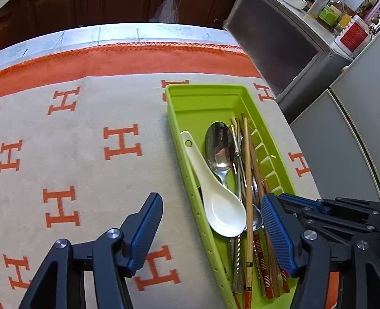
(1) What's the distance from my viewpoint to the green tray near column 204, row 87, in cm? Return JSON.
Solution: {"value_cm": 23.5}
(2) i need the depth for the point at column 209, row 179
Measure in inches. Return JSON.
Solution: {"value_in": 8.0}
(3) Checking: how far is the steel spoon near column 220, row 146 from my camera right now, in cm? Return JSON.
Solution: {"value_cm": 22.0}
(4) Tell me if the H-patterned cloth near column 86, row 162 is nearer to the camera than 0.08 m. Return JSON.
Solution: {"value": false}
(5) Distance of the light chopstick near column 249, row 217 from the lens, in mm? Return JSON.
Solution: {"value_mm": 188}
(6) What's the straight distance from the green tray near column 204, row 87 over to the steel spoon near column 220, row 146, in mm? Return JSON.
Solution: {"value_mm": 80}
